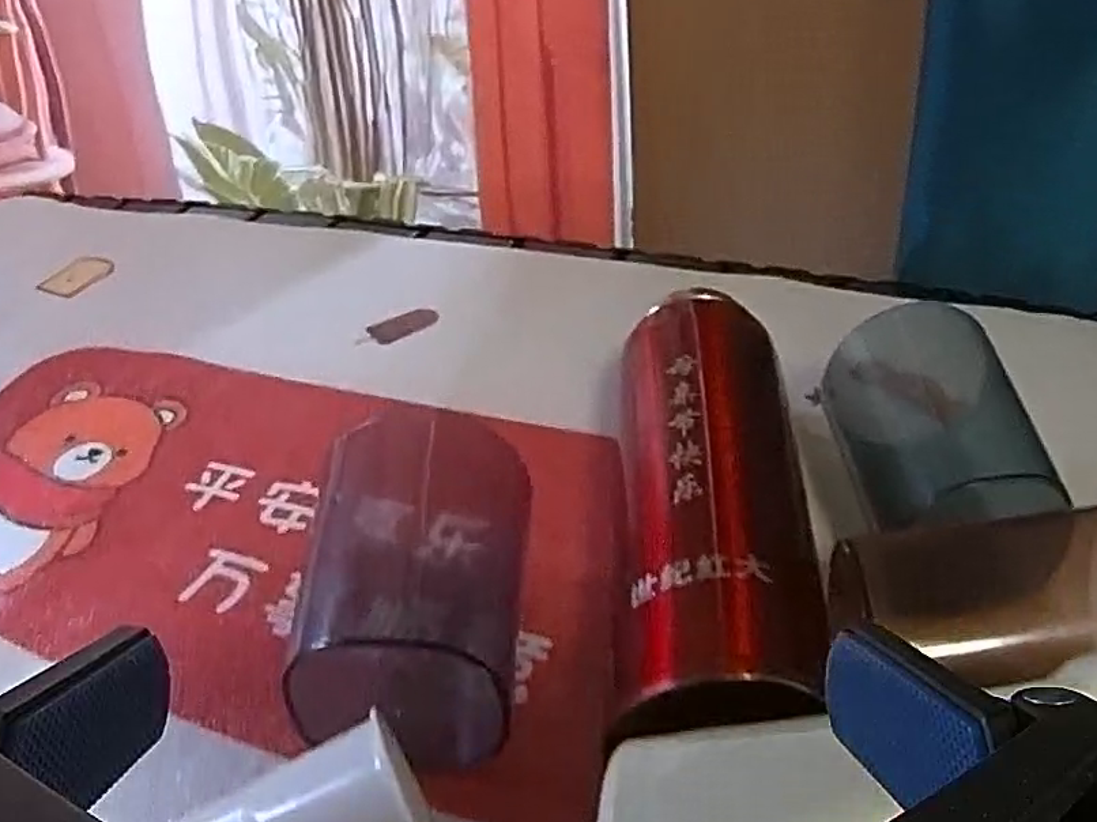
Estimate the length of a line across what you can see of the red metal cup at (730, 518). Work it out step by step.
Real size ≈ 5.4 cm
Edges: (628, 515), (809, 521)
Size in pixels = √((809 - 628)² + (521 - 515)²) = 181 px
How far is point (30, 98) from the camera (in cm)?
83.6
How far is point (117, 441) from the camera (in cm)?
43.1
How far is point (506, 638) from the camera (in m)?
0.28
